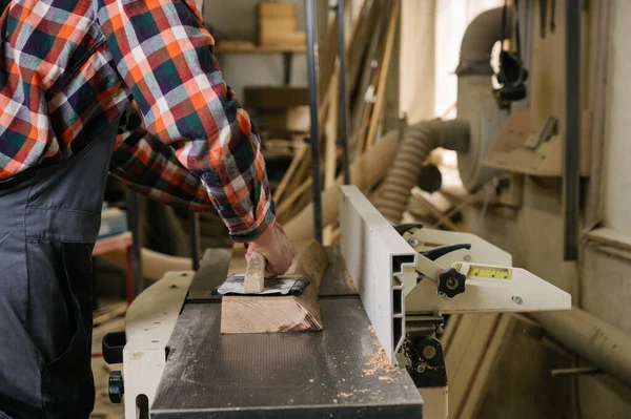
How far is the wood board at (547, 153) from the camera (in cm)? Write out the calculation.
Edge pixels: (483, 159), (590, 160)
True span ≈ 33.0 cm
Span in the image = √((590 − 483)² + (160 − 159)²) = 107 px
Focal length ≈ 640 px
Distance from the camera = focal length × true span / span in the image = 640 × 33.0 / 107 = 197.4 cm
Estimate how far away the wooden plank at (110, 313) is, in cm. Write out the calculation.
Edge pixels: (92, 319), (128, 305)
True span ≈ 20.2 cm
Span in the image = √((128 − 92)² + (319 − 305)²) = 39 px
Distance from the camera = focal length × true span / span in the image = 640 × 20.2 / 39 = 331.5 cm
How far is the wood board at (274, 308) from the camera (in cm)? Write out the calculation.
Edge pixels: (221, 298), (318, 298)
True span ≈ 16.0 cm
Span in the image = 318 − 221 = 97 px
Distance from the camera = focal length × true span / span in the image = 640 × 16.0 / 97 = 105.6 cm
